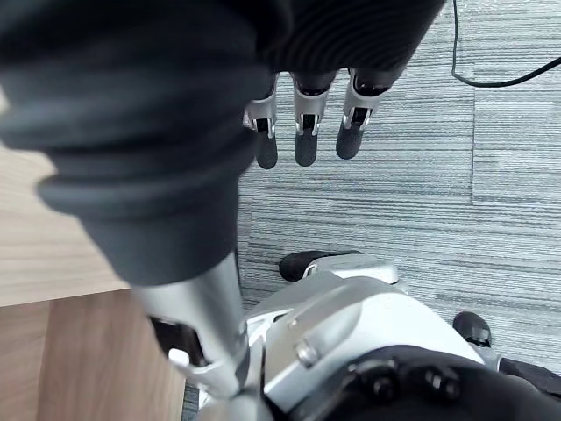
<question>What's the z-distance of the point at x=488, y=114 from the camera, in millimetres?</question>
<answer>roughly 561 millimetres</answer>
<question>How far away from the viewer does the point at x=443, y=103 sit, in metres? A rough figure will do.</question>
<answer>roughly 0.58 metres</answer>
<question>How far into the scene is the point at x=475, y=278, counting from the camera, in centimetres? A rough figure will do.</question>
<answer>roughly 53 centimetres</answer>
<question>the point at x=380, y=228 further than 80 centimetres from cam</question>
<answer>nope</answer>
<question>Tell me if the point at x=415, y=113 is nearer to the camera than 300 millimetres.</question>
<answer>nope</answer>
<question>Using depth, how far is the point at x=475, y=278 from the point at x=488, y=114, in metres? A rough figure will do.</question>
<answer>roughly 0.35 metres</answer>
